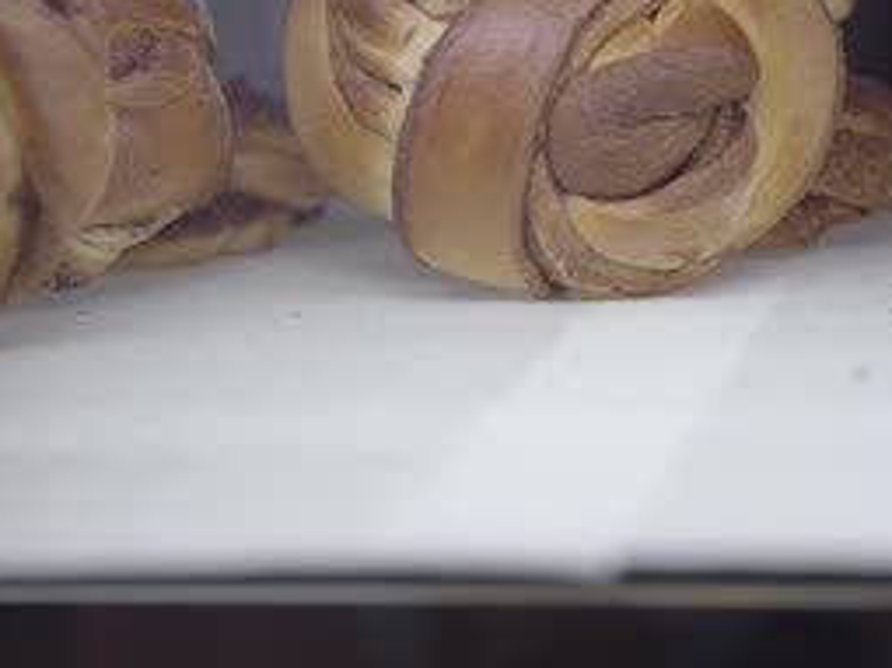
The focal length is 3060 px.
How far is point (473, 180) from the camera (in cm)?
53.7
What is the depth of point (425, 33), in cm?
55.7
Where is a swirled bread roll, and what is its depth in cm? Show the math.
Location: (585, 54)
Edge pixels: (285, 47), (844, 68)
Size in the image = sqrt((844 - 285)^2 + (68 - 47)^2) = 559 px
Actual size: about 10.0 cm
Distance = focal length * actual size / size in the image = 3060 * 10.0 / 559 = 54.7 cm
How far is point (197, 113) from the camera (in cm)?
57.8
